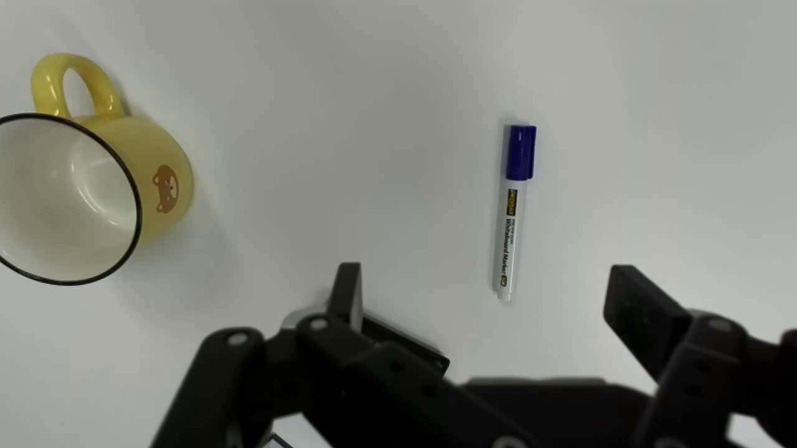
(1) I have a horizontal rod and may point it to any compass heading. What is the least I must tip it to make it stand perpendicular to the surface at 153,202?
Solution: 7 deg
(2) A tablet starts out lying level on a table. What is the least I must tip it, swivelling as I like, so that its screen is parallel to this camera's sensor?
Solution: 17 deg
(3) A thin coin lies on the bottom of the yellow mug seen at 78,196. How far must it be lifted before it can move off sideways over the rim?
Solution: 3.1 inches
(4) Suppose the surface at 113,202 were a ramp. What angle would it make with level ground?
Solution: 11 deg
